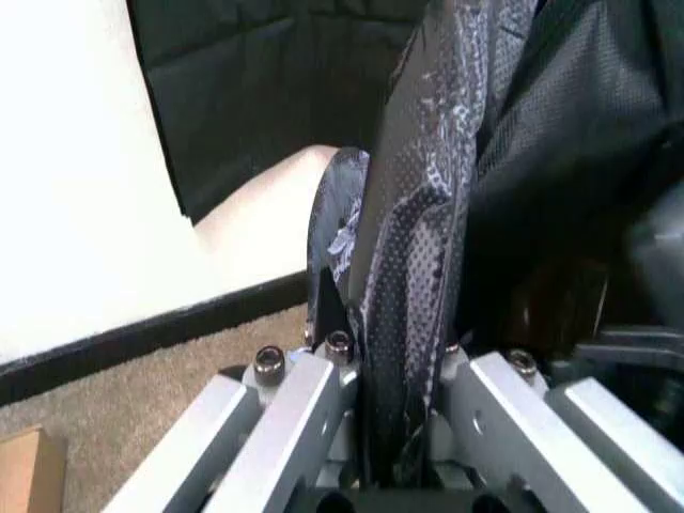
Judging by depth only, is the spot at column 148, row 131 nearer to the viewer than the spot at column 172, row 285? yep
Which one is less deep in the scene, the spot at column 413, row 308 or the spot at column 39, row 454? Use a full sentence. From the camera's viewpoint, the closer of the spot at column 413, row 308 and the spot at column 39, row 454 is the spot at column 413, row 308.
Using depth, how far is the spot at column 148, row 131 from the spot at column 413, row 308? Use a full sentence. The real-world distance between the spot at column 148, row 131 and the spot at column 413, row 308 is approximately 34.2 cm.
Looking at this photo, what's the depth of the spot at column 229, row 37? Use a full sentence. The spot at column 229, row 37 is at a depth of 28.5 cm.
